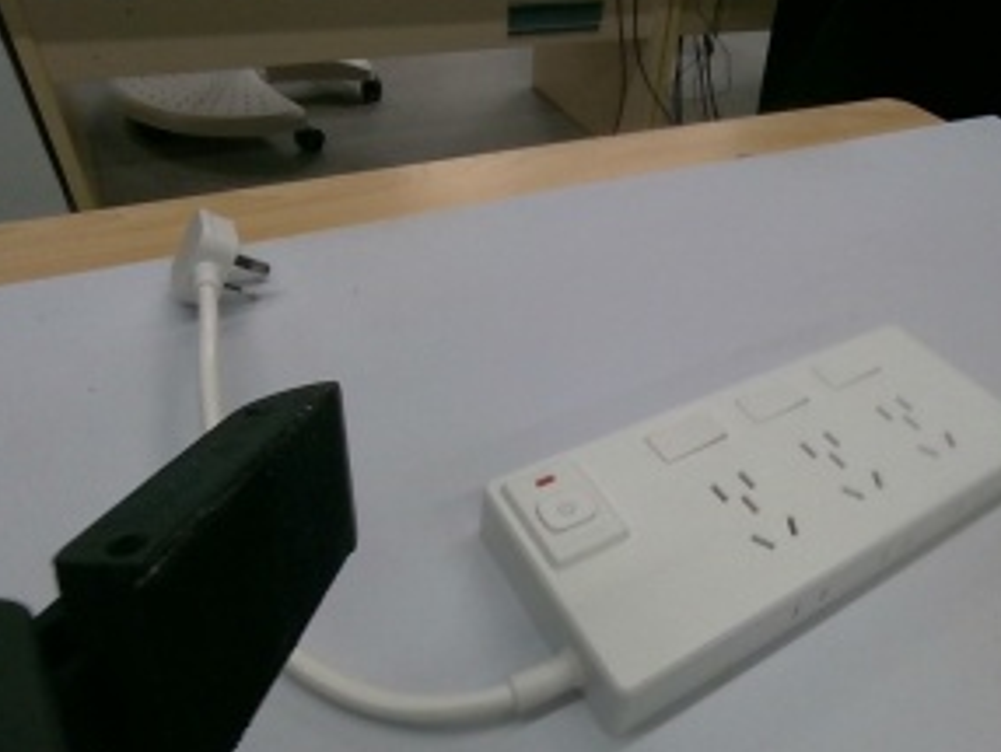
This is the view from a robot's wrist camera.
Does the power strip surpass 20 centimetres in width?
Nope.

What's the z-distance of the power strip from the camera, in cm? Number only.
24.7

